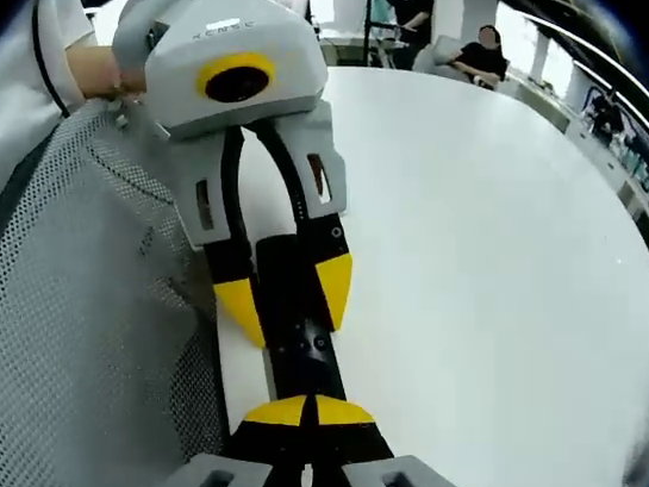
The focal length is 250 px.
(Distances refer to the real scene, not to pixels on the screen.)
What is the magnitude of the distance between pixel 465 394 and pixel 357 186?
0.683 ft

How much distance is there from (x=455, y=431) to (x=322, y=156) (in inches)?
7.59

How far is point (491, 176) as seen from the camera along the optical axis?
0.280m

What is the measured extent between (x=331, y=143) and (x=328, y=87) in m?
0.421

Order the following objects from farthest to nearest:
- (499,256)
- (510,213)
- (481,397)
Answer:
(510,213) → (499,256) → (481,397)

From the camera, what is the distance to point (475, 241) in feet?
0.689

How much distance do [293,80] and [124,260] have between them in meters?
0.197

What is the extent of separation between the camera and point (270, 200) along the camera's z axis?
0.773ft

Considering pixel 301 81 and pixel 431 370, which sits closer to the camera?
pixel 301 81

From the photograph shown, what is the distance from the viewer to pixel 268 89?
9.2cm

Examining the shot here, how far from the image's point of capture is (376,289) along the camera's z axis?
179 mm

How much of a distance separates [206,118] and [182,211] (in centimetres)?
5.4

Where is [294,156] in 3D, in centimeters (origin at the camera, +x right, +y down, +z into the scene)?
(-1.6, -4.9, 13.3)

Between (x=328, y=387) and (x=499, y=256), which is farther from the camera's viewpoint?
(x=499, y=256)

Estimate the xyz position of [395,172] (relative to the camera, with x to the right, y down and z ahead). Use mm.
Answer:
(80, -81, 267)

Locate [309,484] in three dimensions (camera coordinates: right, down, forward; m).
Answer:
(-0.006, 0.135, 0.093)

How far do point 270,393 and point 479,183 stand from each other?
1.029 feet

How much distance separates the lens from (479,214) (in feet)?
0.761

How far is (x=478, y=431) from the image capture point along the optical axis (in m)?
0.112

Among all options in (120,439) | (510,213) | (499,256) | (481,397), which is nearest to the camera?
(120,439)

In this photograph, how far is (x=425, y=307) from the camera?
17.0 cm

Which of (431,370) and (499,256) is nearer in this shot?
(431,370)

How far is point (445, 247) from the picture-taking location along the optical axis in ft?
0.671
